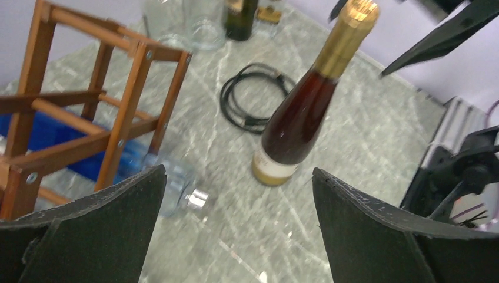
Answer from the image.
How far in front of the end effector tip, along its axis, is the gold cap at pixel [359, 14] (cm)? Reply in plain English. Roughly 11.9 centimetres ahead of the tips.
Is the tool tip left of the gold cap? Yes.
